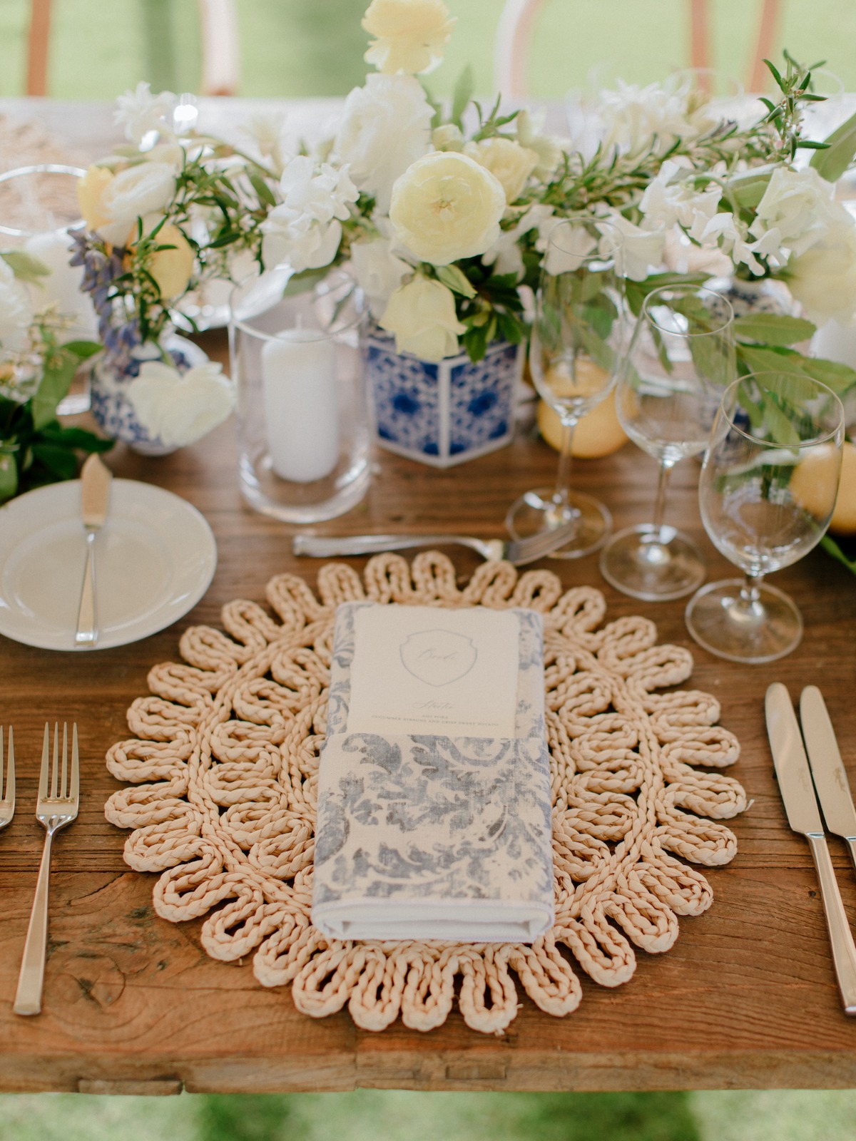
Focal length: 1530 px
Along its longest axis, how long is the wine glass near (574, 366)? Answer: 225 mm
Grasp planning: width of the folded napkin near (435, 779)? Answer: 132 mm
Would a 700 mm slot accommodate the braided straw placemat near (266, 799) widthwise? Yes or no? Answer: yes
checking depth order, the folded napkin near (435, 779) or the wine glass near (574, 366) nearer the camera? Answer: the folded napkin
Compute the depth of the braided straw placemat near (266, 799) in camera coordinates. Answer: 914 mm
